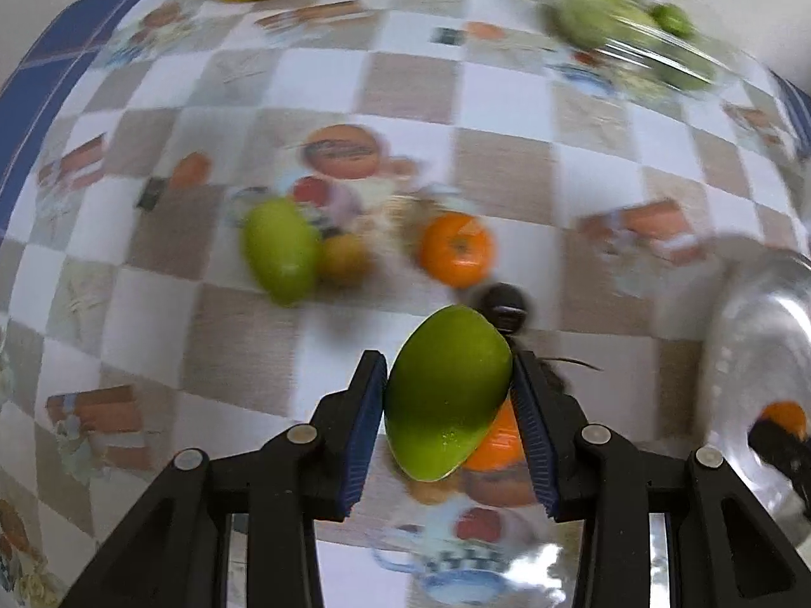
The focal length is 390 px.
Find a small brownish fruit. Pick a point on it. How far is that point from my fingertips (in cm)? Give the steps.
Where the fingertips would meet: pixel (442, 359), depth ≈ 13.1 cm
Small brownish fruit: pixel (344, 261), depth ≈ 18.2 cm
Ahead = object depth - fingertip depth = 18.2 - 13.1 = 5.1 cm
Right of the fingertips ≈ -4.7 cm
Down from the fingertips ≈ -3.3 cm
Distance = √(ahead² + right² + down²) = √(5.1² + (-4.7)² + (-3.3)²) = 7.7 cm
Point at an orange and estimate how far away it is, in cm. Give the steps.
Pixel: (457, 248)
Opposite edges: (418, 242), (495, 258)
Apparent size = √((495 - 418)² + (258 - 242)²) = 79 px
Physical size ≈ 3.7 cm
Depth = focal length × physical size / apparent size = 390 × 3.7 / 79 = 18.3 cm
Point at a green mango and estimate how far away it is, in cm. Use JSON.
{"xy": [448, 391], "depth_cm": 10.2}
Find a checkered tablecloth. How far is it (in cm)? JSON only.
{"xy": [500, 115], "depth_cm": 24.5}
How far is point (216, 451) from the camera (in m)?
0.157
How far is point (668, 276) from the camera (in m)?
0.220
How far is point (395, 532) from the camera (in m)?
0.154
